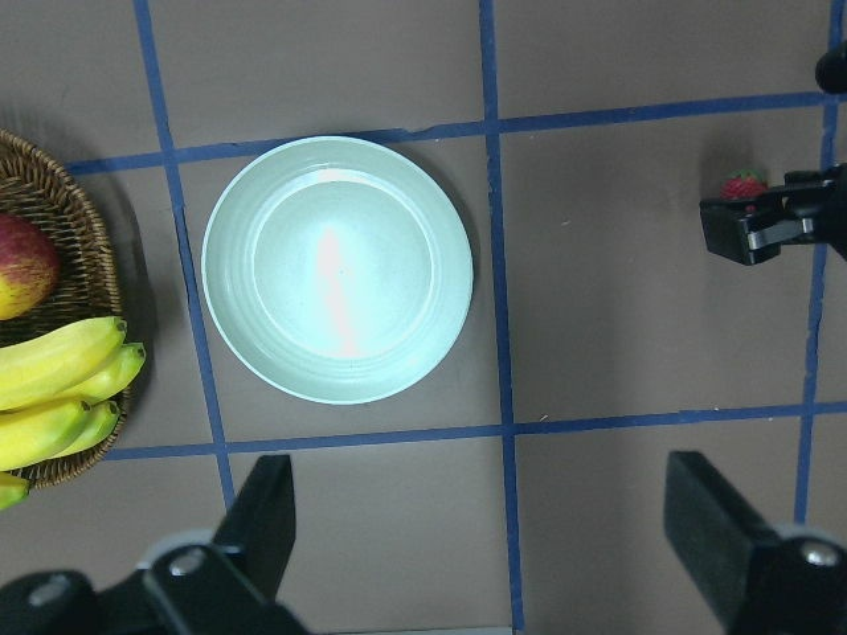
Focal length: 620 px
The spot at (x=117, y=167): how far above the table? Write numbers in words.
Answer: zero centimetres
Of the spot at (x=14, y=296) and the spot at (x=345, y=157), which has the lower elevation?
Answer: the spot at (x=345, y=157)
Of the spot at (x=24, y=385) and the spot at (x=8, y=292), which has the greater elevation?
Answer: the spot at (x=24, y=385)
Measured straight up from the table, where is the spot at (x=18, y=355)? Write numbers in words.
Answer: nine centimetres
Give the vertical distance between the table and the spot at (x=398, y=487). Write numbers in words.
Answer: zero centimetres
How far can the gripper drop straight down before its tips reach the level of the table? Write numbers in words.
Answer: thirty-two centimetres
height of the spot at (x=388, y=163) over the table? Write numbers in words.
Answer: two centimetres
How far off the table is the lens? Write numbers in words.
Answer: forty-six centimetres
